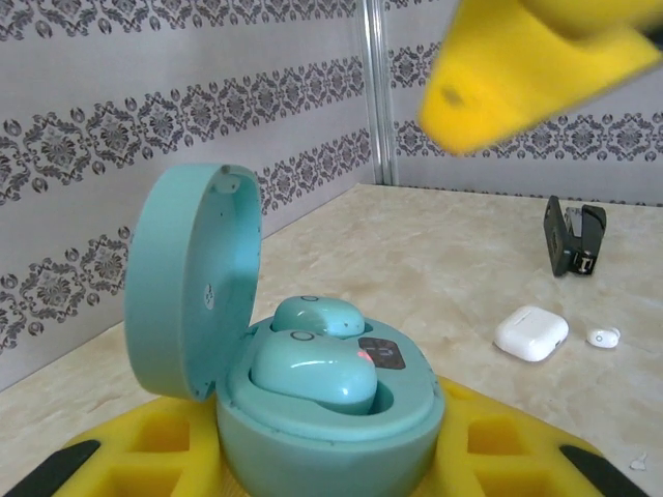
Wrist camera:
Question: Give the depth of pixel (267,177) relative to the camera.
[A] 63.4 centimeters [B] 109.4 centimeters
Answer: A

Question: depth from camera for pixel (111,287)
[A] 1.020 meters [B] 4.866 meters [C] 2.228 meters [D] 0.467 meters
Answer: D

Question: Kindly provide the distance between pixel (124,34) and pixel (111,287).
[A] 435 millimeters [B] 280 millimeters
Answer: B

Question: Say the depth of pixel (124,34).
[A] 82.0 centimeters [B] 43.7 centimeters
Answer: B

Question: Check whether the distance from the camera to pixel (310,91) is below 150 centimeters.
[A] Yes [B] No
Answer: A

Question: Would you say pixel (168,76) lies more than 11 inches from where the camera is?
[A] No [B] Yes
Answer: B

